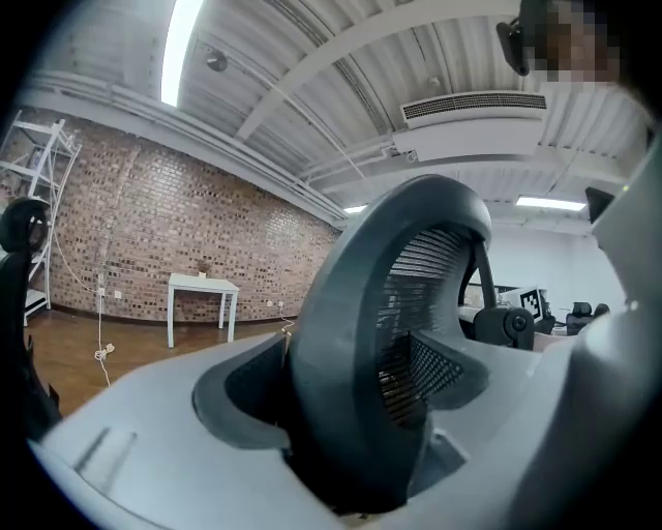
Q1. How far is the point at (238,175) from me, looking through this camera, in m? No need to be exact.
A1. Estimated at 2.26 m.

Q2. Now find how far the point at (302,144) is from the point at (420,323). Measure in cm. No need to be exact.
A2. Around 306 cm, point to point.

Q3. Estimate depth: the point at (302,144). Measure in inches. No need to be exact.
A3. I'd estimate 90 in.

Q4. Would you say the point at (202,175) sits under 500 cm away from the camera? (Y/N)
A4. Y

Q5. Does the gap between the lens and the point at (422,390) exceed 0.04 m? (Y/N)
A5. Y

